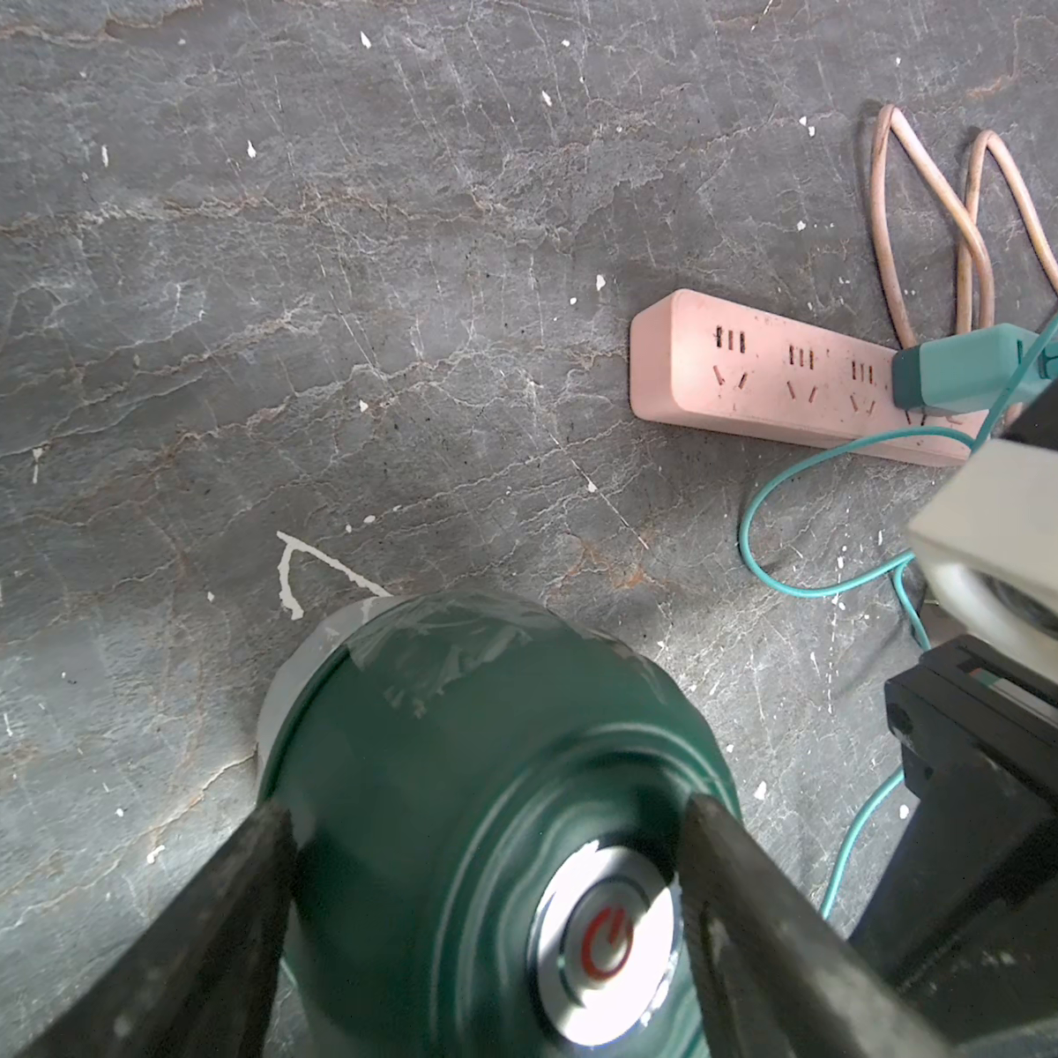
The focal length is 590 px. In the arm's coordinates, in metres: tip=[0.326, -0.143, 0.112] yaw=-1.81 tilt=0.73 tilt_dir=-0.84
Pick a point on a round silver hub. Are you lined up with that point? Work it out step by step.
Round silver hub: at (599, 942)
Spot straight below the gripper: (483, 840)
Offset right in the picture ~ 0.012 m
Offset up in the picture ~ -0.010 m
Picture right, in the arm's axes = (cos(yaw), sin(yaw)) = (cos(-1.81), sin(-1.81)) = (-0.237, -0.972)
Picture up, in the arm's axes = (-sin(yaw), cos(yaw)) = (0.972, -0.237)
Move = offset right * picture right + offset up * picture up = 0.012 * (-0.237, -0.972) + (-0.010) * (0.972, -0.237) = (-0.013, -0.009) m
Goal = tip + move = (0.326, -0.143) + (-0.013, -0.009) = (0.313, -0.152) m
Length of the move = sqrt((-0.013)**2 + (-0.009)**2) = 0.016 m
Lined up (within 0.02 m)? 0.016 < 0.02, so yes
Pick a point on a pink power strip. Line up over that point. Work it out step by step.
Pink power strip: at (765, 375)
Spot straight below the gripper: (483, 840)
Offset right in the picture ~ 0.161 m
Offset up in the picture ~ 0.115 m
Picture right, in the arm's axes = (cos(yaw), sin(yaw)) = (cos(-1.81), sin(-1.81)) = (-0.237, -0.972)
Picture up, in the arm's axes = (-sin(yaw), cos(yaw)) = (0.972, -0.237)
Move = offset right * picture right + offset up * picture up = 0.161 * (-0.237, -0.972) + 0.115 * (0.972, -0.237) = (0.074, -0.184) m
Goal = tip + move = (0.326, -0.143) + (0.074, -0.184) = (0.400, -0.327) m
Length of the move = sqrt(0.074**2 + (-0.184)**2) = 0.198 m
Already lined up (within 0.02 m)? 0.198 >= 0.02, so no
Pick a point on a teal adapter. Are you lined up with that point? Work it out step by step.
Teal adapter: at (960, 368)
Spot straight below the gripper: (483, 840)
Offset right in the picture ~ 0.249 m
Offset up in the picture ~ 0.122 m
Picture right, in the arm's axes = (cos(yaw), sin(yaw)) = (cos(-1.81), sin(-1.81)) = (-0.237, -0.972)
Picture up, in the arm's axes = (-sin(yaw), cos(yaw)) = (0.972, -0.237)
Move = offset right * picture right + offset up * picture up = 0.249 * (-0.237, -0.972) + 0.122 * (0.972, -0.237) = (0.060, -0.271) m
Goal = tip + move = (0.326, -0.143) + (0.060, -0.271) = (0.386, -0.414) m
Length of the move = sqrt(0.060**2 + (-0.271)**2) = 0.278 m
Lined up (within 0.02 m)? 0.278 >= 0.02, so no
